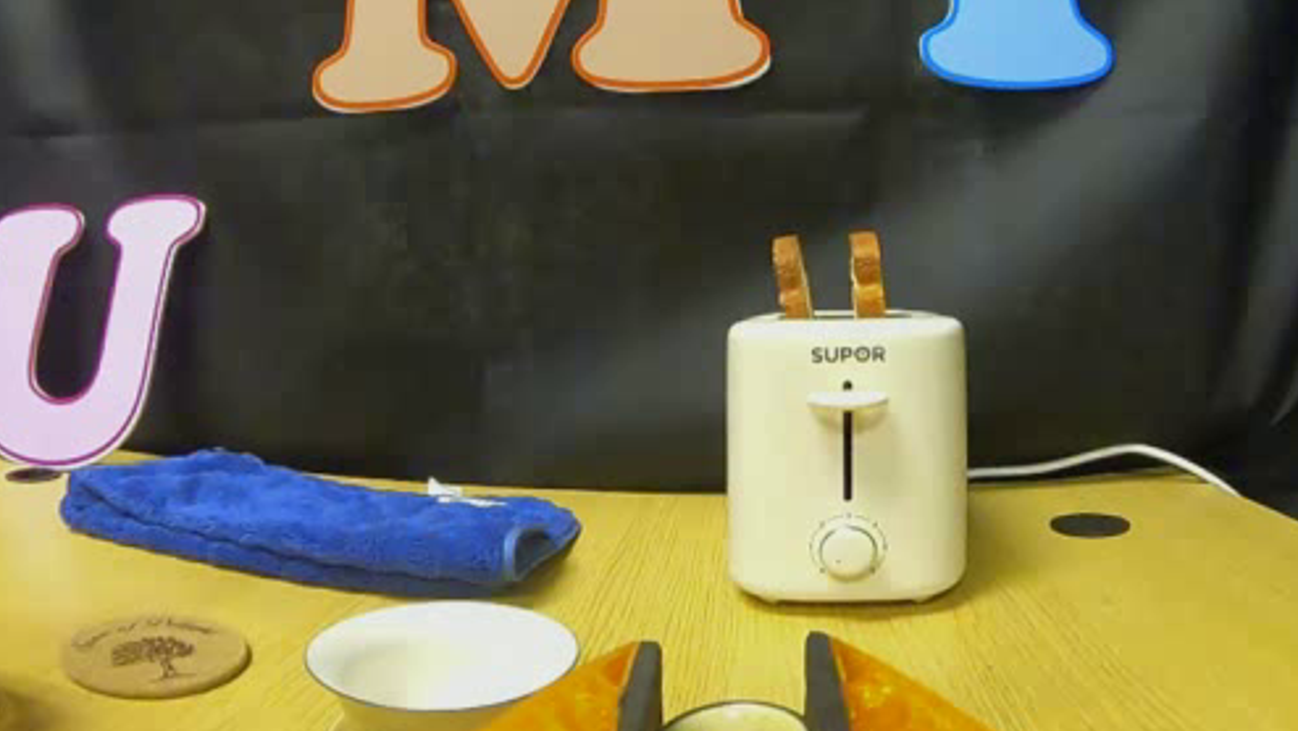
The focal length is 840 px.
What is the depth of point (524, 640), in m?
0.27
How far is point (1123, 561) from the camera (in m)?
0.47
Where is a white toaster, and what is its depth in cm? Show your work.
Pixel: (842, 400)
Endpoints: (726, 456), (965, 456)
Size in pixels = 965 - 726 = 239 px
Actual size ≈ 12.9 cm
Distance from the camera = focal length * actual size / size in pixels = 840 * 12.9 / 239 = 45.3 cm
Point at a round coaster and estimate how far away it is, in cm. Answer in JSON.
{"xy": [153, 656], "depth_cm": 28.6}
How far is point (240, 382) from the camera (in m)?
0.69
